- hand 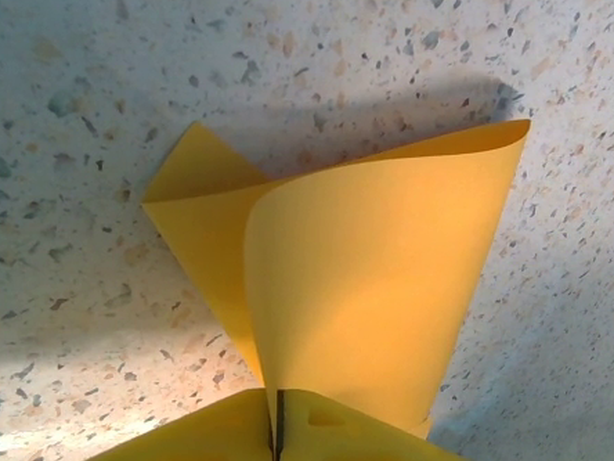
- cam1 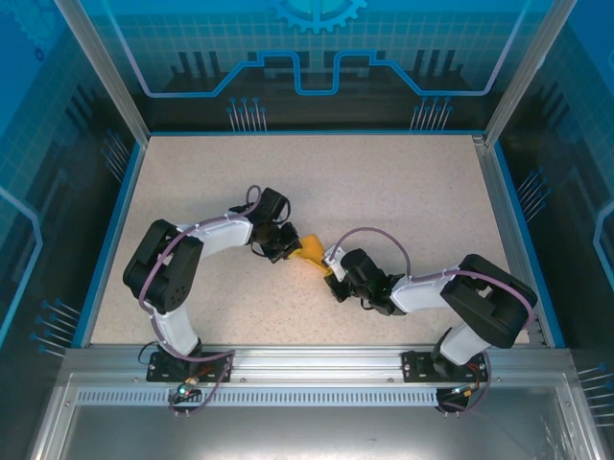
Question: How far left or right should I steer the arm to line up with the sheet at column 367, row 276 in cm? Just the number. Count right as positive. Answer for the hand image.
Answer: 1.9

